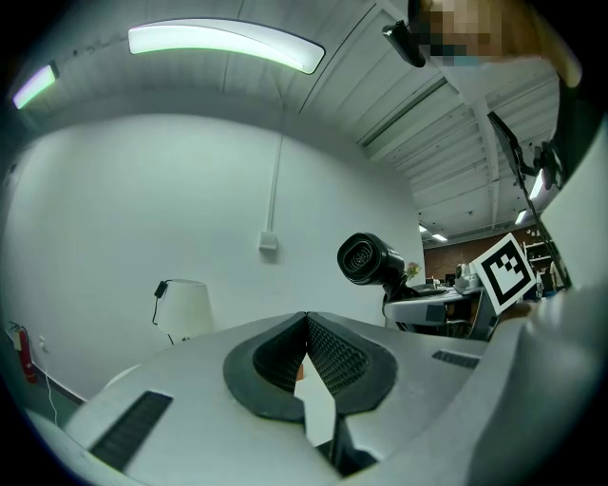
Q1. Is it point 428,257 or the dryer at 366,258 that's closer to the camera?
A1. the dryer at 366,258

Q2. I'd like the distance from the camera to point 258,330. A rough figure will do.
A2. approximately 8 cm

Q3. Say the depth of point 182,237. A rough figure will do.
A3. approximately 56 cm

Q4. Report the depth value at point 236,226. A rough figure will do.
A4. approximately 69 cm

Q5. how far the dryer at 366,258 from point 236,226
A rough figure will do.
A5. approximately 68 cm

